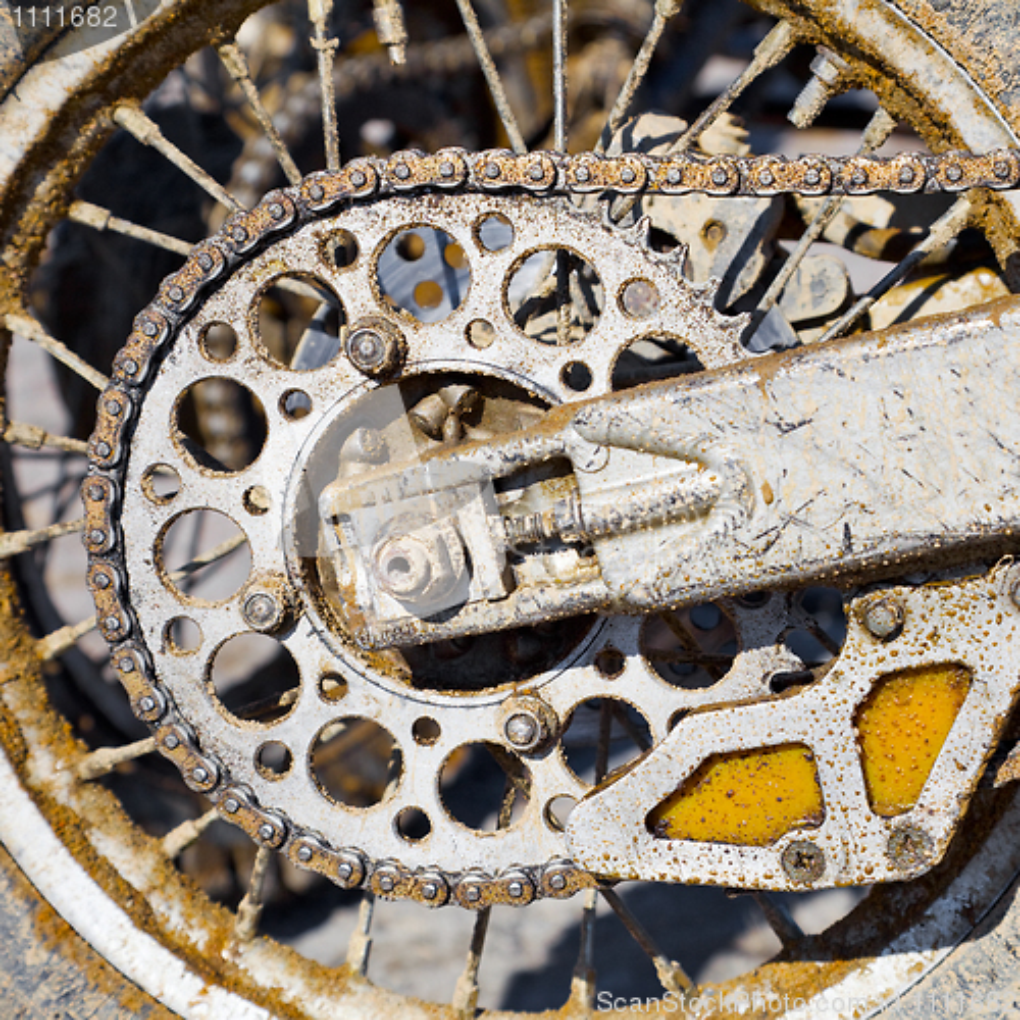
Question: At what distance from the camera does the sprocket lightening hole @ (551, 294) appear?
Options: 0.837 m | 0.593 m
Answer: 0.593 m

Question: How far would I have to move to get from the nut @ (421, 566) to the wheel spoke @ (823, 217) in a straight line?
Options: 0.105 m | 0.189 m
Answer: 0.189 m

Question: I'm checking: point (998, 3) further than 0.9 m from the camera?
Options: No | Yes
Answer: No

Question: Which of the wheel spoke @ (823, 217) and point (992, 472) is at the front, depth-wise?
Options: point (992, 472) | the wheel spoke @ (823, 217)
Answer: point (992, 472)

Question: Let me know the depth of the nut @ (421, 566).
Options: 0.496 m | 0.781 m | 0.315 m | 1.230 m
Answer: 0.496 m

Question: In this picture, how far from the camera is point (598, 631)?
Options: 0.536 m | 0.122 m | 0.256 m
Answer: 0.536 m

